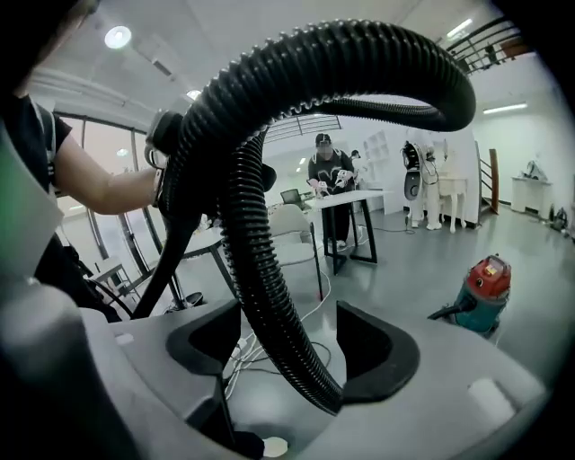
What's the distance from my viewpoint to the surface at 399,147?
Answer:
213.7 centimeters
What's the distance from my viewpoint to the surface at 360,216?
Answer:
291.7 centimeters
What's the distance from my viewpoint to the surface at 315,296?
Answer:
115.4 centimeters
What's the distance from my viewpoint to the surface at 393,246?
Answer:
151.9 centimeters
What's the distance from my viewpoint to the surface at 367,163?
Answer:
326.9 centimeters
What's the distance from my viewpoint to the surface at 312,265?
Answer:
164.3 centimeters
